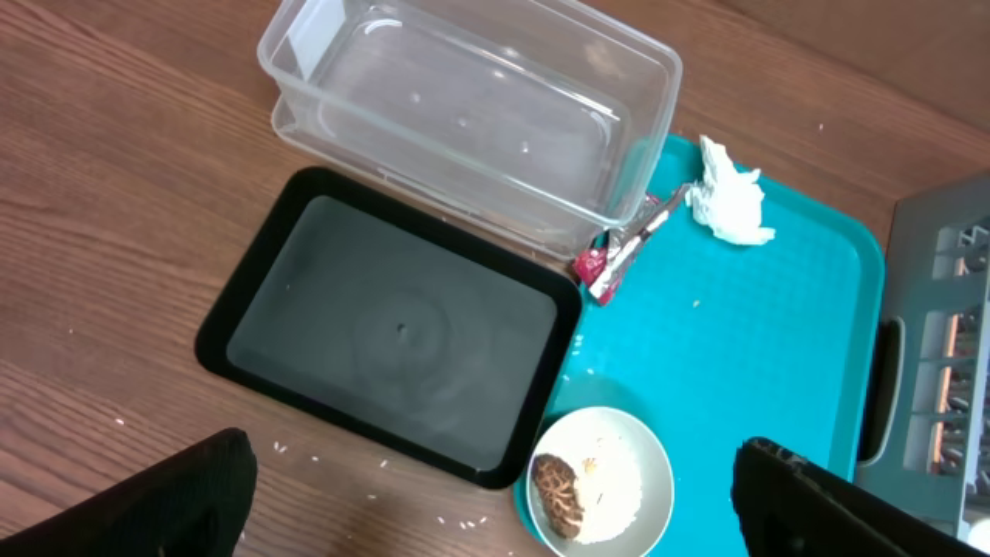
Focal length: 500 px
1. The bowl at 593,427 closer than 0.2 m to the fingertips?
Nope.
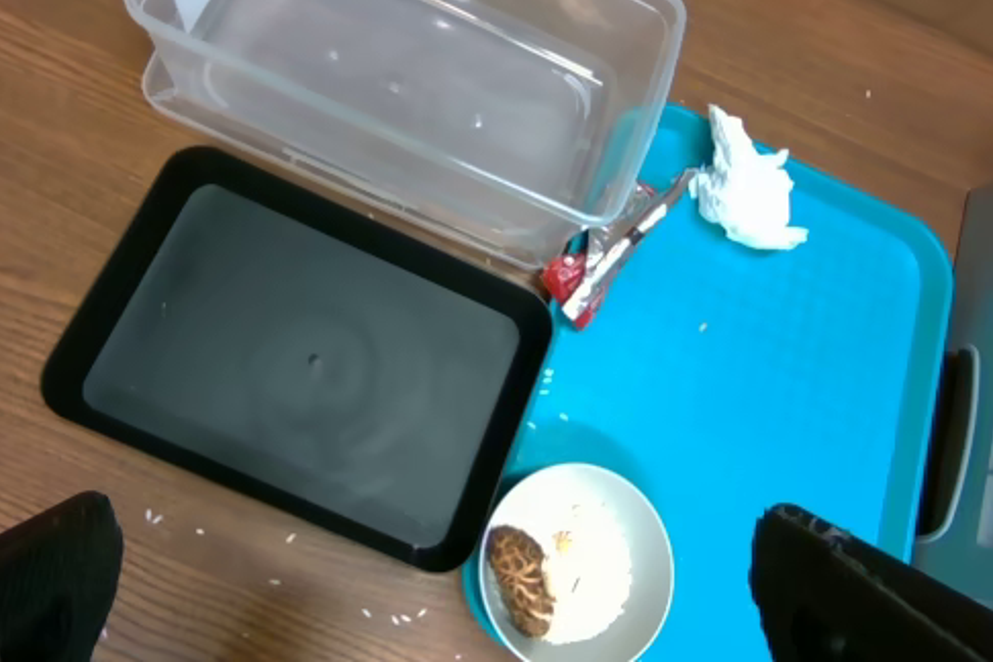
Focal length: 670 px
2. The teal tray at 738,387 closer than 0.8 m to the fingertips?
Yep.
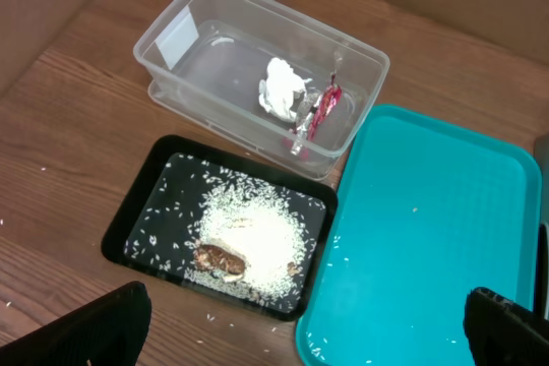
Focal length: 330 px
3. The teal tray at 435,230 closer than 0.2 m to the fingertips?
Nope.
